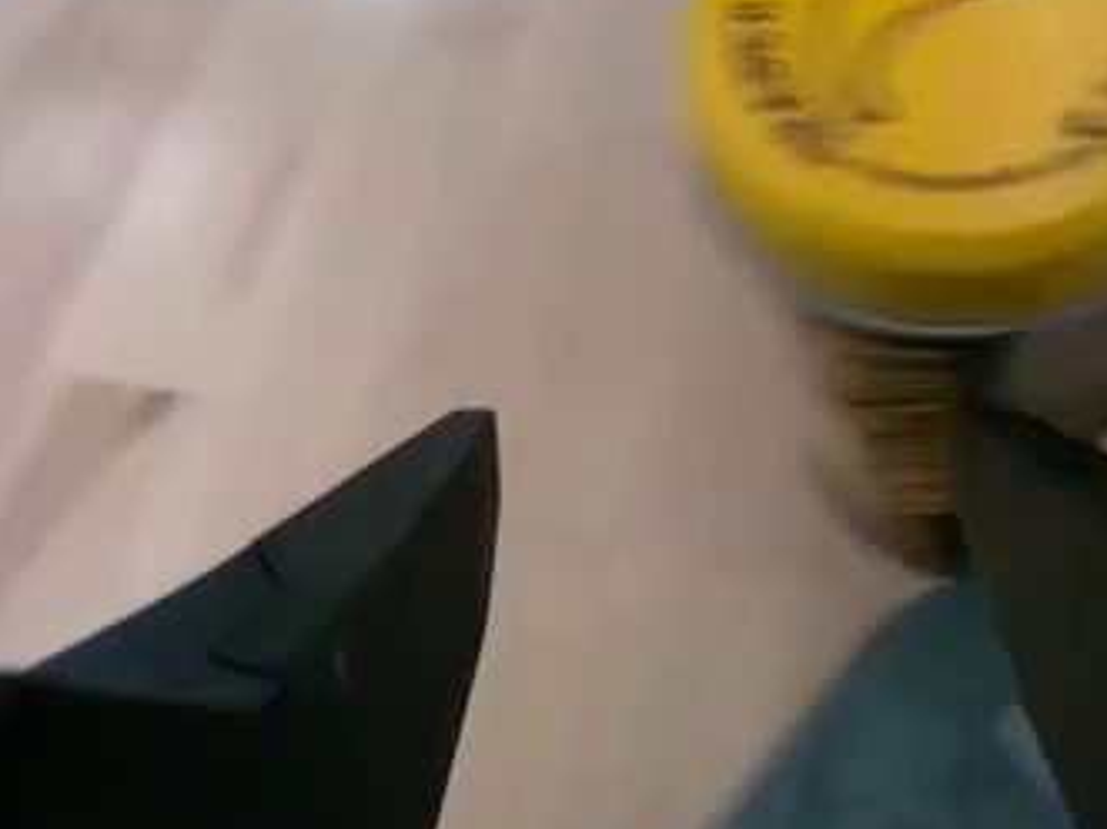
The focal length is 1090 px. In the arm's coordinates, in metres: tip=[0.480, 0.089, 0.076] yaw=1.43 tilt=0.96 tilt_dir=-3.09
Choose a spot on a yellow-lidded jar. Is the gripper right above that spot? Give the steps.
Yellow-lidded jar: pixel (971, 28)
Spot straight below the gripper: (827, 662)
Offset right in the picture ≈ 0.025 m
Offset up in the picture ≈ 0.020 m
Picture right, in the arm's axes = (cos(yaw), sin(yaw)) = (cos(1.43), sin(1.43)) = (0.140, 0.990)
Picture up, in the arm's axes = (-sin(yaw), cos(yaw)) = (-0.990, 0.140)
Move = offset right × picture right + offset up × picture up = 0.025 × (0.140, 0.990) + 0.020 × (-0.990, 0.140) = (-0.016, 0.028) m
New position = tip + move = (0.480, 0.089) + (-0.016, 0.028) = (0.464, 0.117) m
Distance to move = √((-0.016)² + 0.028²) = 0.032 m
Lined up (within 0.02 m)? 0.032 ≥ 0.02, so no
